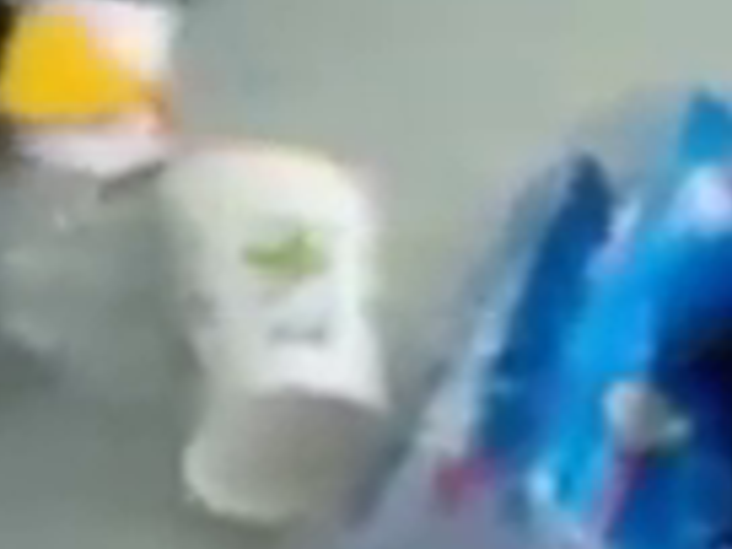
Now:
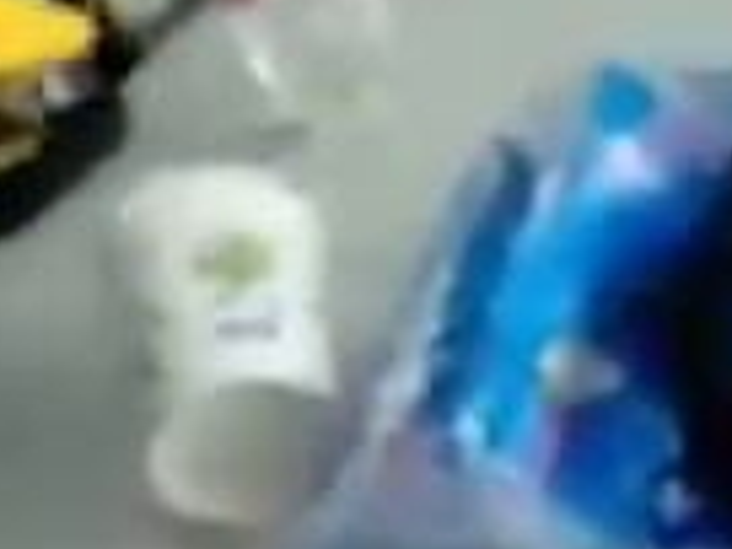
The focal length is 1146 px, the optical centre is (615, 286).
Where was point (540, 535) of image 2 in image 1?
out of view
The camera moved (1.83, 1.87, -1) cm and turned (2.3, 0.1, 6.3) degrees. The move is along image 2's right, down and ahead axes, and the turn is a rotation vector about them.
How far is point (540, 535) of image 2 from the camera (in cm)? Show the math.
Same point in image 1: out of view, so can't triangulate
Depth: about 21.8 cm
